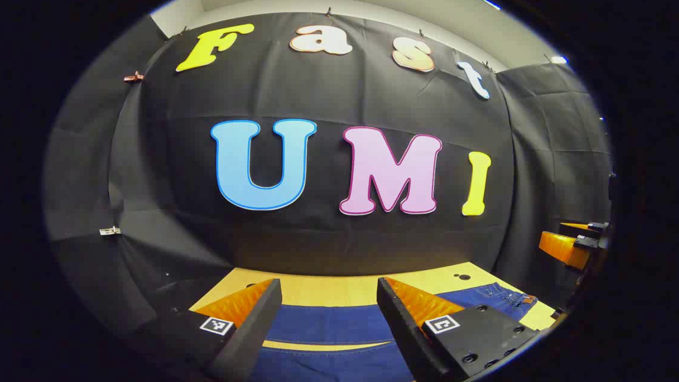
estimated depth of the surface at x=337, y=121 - 58.3 centimeters.
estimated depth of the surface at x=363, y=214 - 63.9 centimeters.
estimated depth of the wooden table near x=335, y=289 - 59.1 centimeters.
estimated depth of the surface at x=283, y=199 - 57.8 centimeters.
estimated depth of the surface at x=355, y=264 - 67.1 centimeters.
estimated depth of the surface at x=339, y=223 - 64.1 centimeters.
